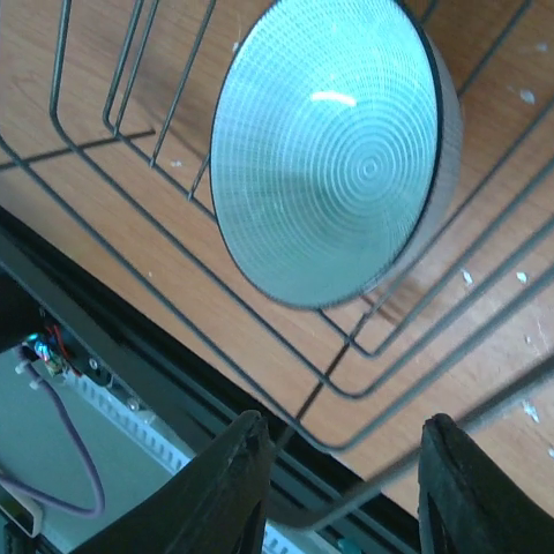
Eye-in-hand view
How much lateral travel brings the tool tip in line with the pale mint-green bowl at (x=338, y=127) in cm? left 0.4
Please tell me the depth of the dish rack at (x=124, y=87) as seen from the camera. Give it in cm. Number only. 27.6
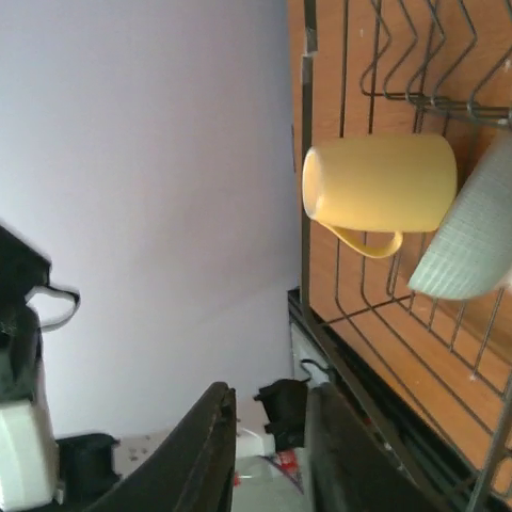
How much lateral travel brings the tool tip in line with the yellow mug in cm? right 7.5
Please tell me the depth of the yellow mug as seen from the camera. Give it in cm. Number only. 27.1
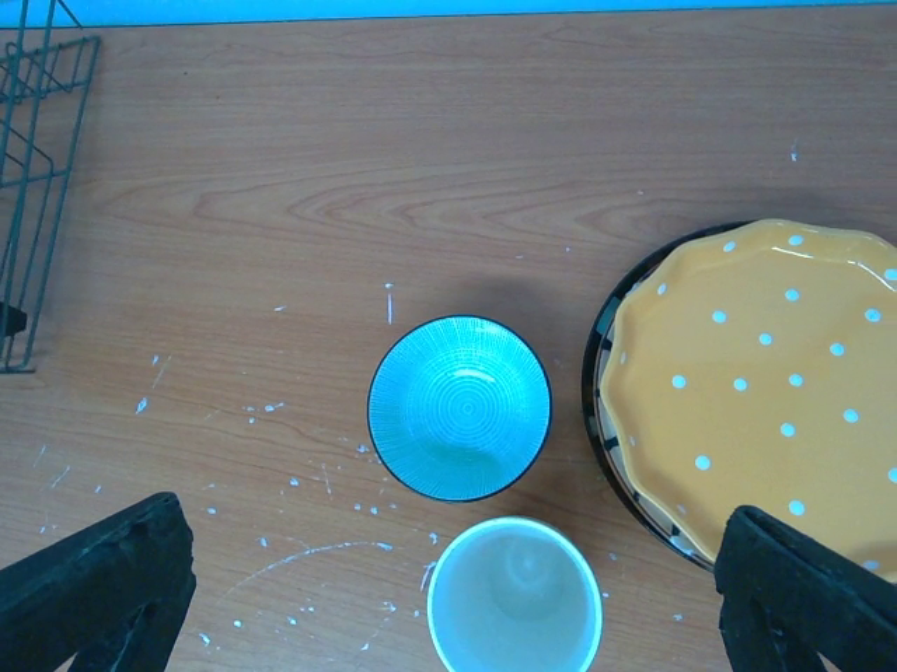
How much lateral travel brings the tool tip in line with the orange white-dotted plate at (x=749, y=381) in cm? right 16.3
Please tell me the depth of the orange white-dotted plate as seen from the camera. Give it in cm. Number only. 30.2
